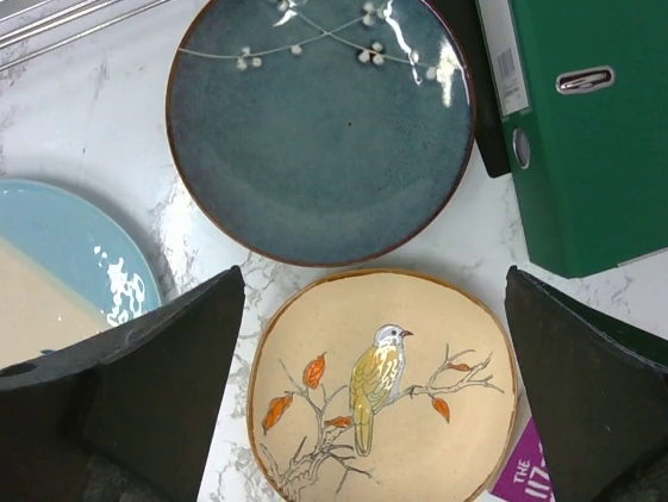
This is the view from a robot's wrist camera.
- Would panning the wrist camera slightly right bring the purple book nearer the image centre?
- yes
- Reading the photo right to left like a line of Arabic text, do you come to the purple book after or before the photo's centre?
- before
